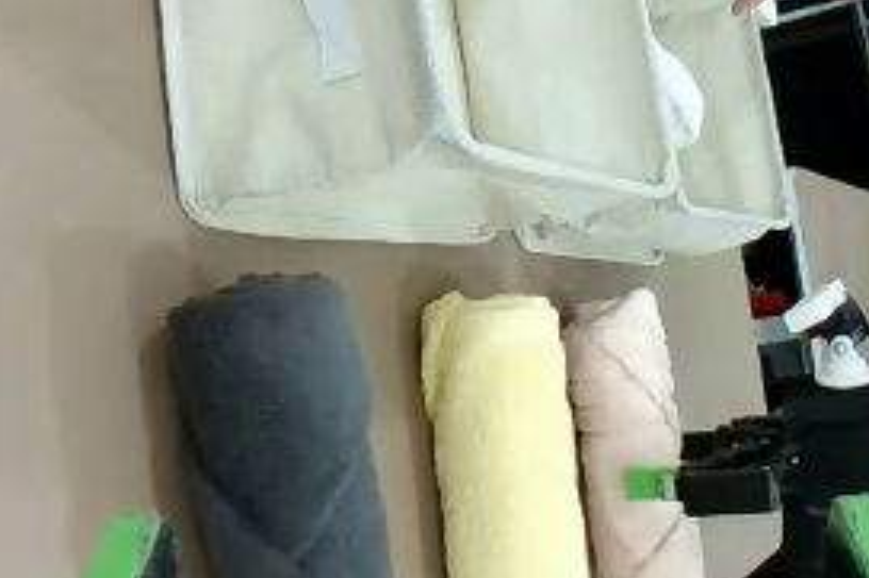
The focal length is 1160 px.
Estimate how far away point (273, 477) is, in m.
0.421
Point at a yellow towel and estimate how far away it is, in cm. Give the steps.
Position in the image: (493, 362)
Endpoints: (443, 499), (577, 486)
Span in pixels = √((577 − 443)² + (499 − 486)²) = 135 px
Actual span ≈ 7.2 cm
Distance from the camera = focal length × actual span ÷ span in pixels = 1160 × 7.2 ÷ 135 = 61.9 cm
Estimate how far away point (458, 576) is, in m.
0.585
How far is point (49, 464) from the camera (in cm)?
39.2
